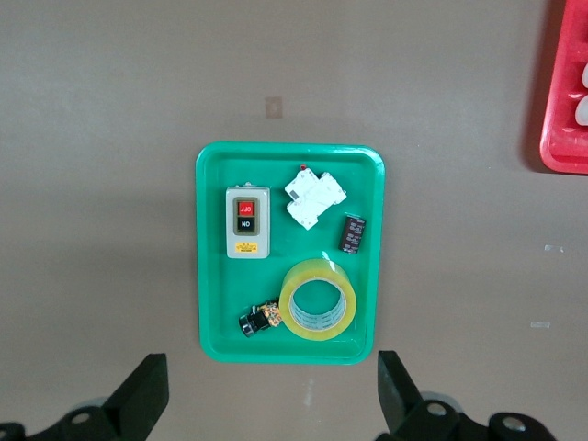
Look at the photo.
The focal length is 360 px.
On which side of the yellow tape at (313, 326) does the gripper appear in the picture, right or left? left
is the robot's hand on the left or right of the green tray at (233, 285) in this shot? right
